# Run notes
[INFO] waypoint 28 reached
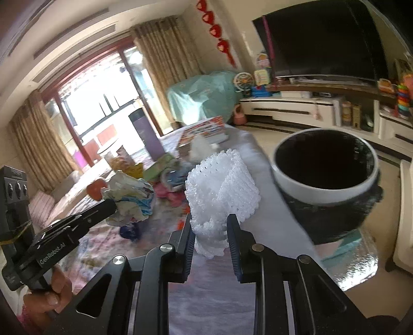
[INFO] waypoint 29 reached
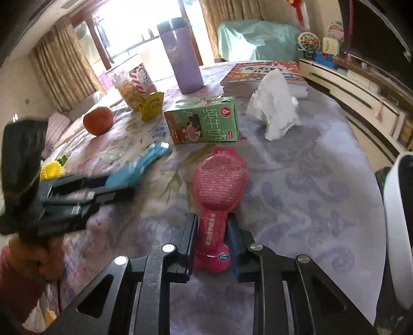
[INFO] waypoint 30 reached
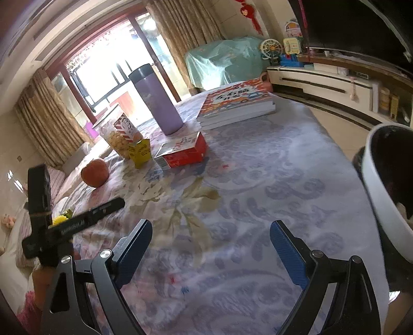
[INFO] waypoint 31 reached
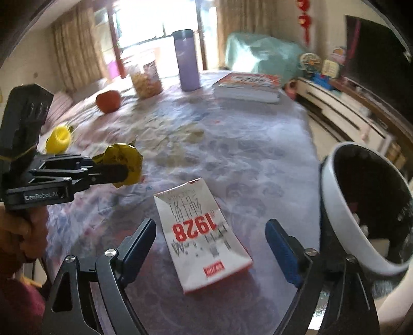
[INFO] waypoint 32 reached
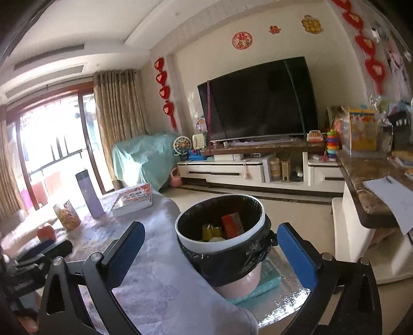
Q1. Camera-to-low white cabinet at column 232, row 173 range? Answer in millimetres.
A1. around 1513 millimetres

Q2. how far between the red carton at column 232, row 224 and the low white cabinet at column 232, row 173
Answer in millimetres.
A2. around 1154 millimetres

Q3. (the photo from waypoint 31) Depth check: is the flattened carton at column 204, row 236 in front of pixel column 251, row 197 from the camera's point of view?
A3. yes

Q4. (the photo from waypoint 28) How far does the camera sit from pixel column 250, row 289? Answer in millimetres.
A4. around 125 millimetres

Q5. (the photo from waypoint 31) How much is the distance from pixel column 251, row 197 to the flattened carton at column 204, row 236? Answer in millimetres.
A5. around 68 millimetres

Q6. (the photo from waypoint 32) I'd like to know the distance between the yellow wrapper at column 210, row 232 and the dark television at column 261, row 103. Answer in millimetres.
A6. around 1258 millimetres

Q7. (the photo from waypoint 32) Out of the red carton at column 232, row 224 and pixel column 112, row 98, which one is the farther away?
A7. pixel column 112, row 98

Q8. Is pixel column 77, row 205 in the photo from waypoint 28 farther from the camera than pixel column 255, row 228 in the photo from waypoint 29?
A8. yes

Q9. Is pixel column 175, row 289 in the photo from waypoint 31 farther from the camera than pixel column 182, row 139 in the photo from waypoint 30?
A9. no

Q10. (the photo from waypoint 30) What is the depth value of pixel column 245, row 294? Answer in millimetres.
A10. around 97 millimetres

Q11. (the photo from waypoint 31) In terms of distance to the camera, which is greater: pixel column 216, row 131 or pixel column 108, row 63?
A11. pixel column 108, row 63

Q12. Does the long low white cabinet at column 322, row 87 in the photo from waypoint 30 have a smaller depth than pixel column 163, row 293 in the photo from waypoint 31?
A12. no

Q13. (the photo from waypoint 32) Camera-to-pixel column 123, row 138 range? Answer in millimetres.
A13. around 2286 millimetres

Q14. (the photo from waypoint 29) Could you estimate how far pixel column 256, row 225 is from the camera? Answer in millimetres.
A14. around 111 millimetres

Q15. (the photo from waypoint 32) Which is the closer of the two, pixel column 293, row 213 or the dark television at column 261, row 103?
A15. pixel column 293, row 213

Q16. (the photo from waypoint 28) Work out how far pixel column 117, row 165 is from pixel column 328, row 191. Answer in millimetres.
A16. around 562 millimetres

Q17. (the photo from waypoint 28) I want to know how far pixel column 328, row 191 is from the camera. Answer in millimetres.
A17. around 145 millimetres

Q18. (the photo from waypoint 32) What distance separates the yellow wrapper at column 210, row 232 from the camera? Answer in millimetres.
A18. around 383 millimetres

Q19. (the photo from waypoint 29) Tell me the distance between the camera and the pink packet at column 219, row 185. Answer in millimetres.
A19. around 116 millimetres

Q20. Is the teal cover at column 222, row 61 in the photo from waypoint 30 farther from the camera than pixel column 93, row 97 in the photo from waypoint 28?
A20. no

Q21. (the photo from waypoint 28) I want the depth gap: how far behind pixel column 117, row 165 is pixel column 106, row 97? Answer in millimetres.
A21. around 2100 millimetres

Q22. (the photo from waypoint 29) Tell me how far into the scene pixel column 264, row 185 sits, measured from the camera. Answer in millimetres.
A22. around 129 millimetres

